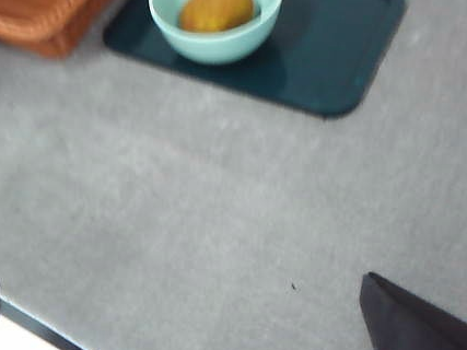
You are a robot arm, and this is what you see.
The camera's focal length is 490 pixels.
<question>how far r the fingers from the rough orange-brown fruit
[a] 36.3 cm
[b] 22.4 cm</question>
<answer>a</answer>
